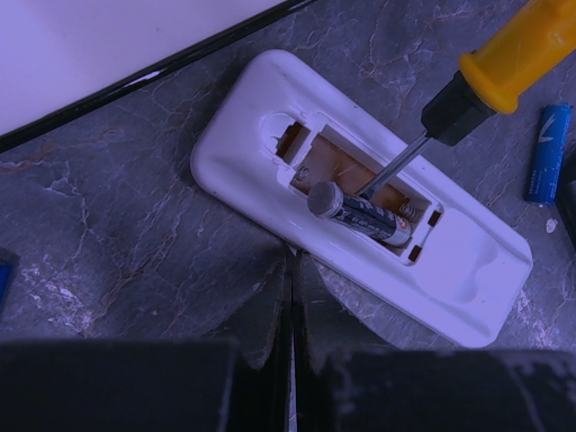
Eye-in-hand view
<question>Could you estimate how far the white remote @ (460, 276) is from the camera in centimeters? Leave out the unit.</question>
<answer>15.2</answer>
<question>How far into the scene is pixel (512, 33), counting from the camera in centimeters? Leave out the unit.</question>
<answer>9.4</answer>
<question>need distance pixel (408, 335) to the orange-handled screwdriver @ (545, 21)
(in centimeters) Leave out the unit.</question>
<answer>12.0</answer>
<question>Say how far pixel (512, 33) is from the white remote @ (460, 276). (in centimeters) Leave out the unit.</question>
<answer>8.5</answer>
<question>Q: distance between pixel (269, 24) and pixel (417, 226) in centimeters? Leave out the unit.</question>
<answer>7.9</answer>
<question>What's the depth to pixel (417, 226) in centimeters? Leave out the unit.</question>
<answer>14.4</answer>
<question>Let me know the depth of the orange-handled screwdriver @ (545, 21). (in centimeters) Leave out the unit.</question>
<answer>9.0</answer>
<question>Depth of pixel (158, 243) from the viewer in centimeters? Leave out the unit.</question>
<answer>13.9</answer>
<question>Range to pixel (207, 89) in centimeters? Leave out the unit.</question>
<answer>14.0</answer>
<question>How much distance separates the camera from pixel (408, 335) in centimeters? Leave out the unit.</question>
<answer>17.1</answer>
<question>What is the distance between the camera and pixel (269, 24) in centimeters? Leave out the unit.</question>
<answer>13.1</answer>
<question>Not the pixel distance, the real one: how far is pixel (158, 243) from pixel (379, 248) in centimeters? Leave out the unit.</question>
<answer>7.0</answer>
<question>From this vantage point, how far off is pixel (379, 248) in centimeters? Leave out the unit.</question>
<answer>14.1</answer>
